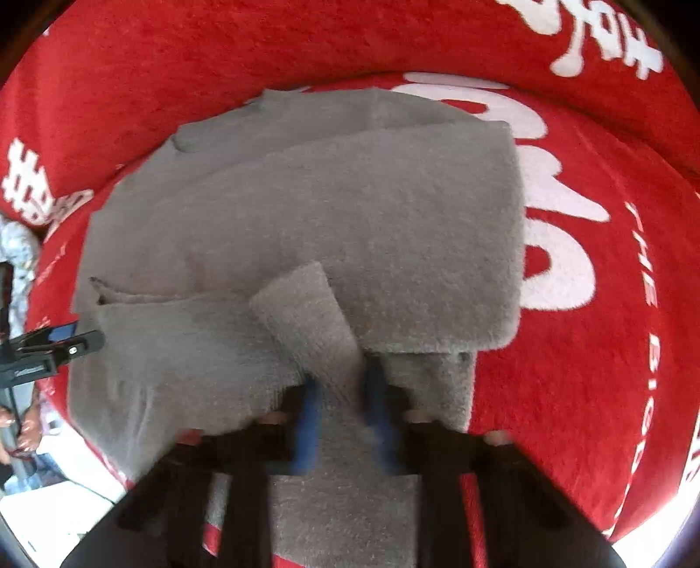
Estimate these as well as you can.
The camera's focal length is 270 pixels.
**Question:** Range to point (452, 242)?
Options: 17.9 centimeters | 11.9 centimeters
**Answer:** 11.9 centimeters

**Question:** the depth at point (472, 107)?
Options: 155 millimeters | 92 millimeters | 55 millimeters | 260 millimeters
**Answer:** 155 millimeters

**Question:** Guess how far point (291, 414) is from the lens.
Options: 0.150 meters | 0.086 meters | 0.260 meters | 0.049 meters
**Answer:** 0.086 meters

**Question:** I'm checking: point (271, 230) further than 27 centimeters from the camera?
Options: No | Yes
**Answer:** No

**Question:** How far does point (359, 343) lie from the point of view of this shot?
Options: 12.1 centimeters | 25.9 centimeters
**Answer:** 12.1 centimeters

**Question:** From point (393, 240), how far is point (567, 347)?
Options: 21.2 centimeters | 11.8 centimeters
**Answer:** 11.8 centimeters

